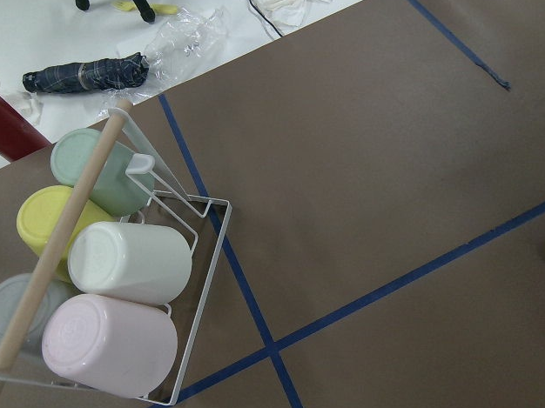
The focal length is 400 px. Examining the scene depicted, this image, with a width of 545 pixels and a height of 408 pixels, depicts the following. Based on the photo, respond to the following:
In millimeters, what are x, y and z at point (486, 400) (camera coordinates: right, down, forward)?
(195, 180, 366)

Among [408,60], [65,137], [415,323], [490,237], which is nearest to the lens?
[65,137]

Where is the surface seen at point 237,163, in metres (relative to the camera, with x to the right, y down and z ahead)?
(-0.046, -0.053, 0.525)

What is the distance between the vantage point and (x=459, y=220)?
1.459 feet

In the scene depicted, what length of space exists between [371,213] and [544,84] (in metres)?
0.280

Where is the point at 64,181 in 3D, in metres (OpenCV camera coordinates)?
(-0.178, -0.019, 0.349)

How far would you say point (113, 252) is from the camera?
30.9cm

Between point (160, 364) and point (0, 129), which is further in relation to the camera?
point (0, 129)

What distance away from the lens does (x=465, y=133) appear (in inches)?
19.33

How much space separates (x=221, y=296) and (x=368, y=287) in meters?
0.161

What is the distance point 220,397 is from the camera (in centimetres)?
40.4

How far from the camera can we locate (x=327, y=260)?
449 mm

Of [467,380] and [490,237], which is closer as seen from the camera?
[467,380]

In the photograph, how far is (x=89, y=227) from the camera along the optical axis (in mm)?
318

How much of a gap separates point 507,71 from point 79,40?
0.803 m

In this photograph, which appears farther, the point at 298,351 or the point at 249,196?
the point at 249,196

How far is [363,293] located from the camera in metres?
0.427

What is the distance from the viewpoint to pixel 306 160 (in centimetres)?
51.0

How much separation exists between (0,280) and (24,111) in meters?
0.408

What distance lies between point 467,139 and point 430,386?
11.25 inches

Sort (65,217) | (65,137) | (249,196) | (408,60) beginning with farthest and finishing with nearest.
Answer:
1. (408,60)
2. (249,196)
3. (65,137)
4. (65,217)

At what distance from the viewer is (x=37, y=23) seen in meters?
0.904

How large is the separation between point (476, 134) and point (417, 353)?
0.887ft
